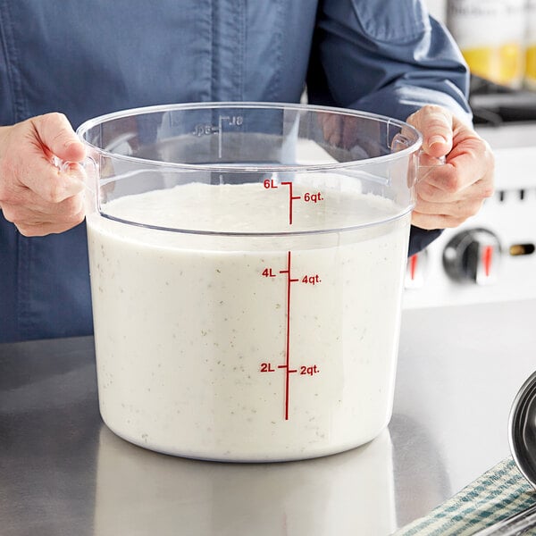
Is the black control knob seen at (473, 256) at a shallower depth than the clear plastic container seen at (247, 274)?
no
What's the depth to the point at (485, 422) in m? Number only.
1.083
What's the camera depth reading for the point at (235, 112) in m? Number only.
1.151
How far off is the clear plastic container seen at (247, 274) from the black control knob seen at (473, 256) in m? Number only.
0.763
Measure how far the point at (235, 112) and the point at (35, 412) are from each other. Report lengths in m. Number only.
0.267
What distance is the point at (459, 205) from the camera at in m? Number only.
1.136
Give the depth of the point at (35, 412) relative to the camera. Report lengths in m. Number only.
1.090
